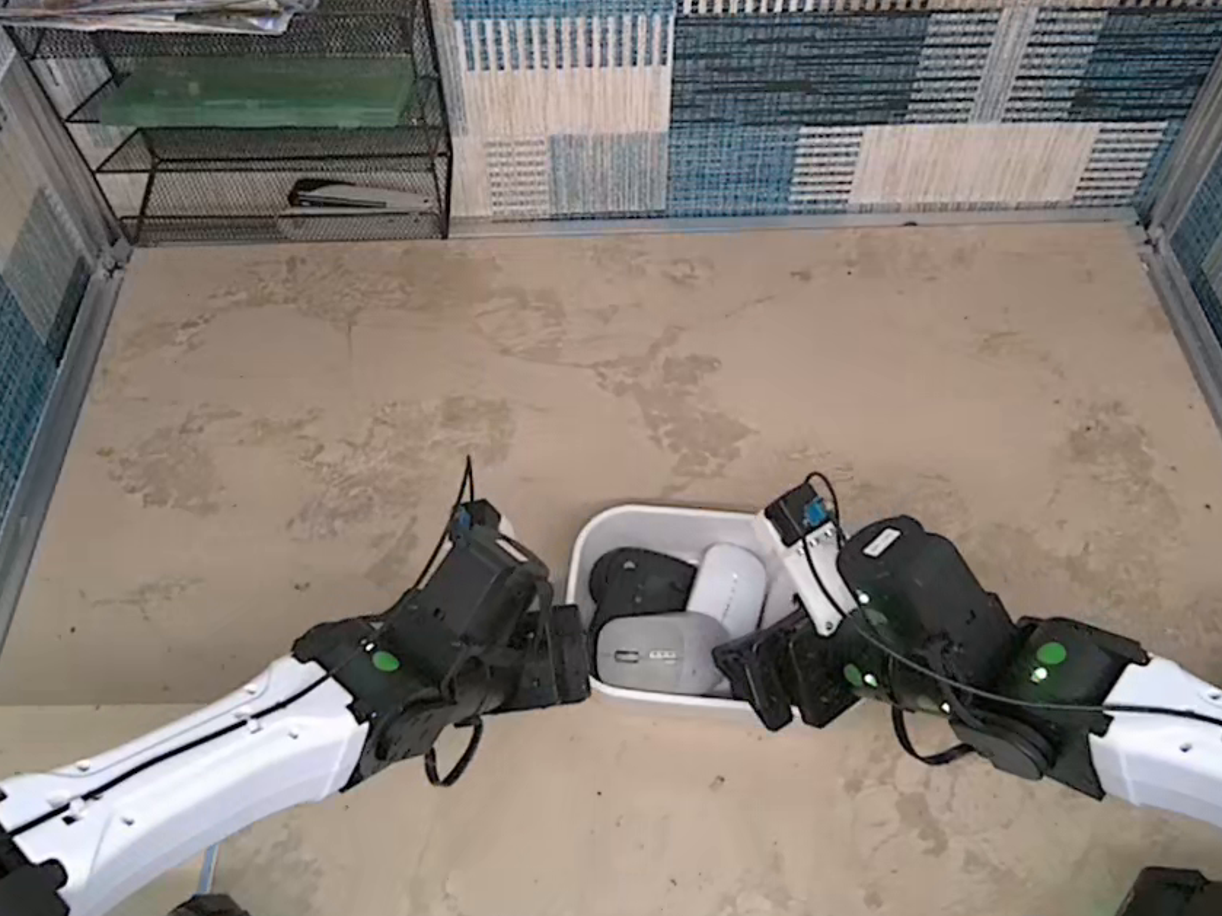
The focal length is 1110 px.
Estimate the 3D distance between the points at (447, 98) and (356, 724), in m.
0.713
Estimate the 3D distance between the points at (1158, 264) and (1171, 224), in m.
0.056
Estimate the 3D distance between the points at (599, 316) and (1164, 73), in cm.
62.9
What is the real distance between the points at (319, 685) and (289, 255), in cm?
70.7
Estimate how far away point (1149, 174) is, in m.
1.227
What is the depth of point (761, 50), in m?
1.102
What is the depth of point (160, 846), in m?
0.482
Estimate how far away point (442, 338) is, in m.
1.153
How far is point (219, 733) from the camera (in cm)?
52.8
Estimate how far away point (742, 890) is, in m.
0.806
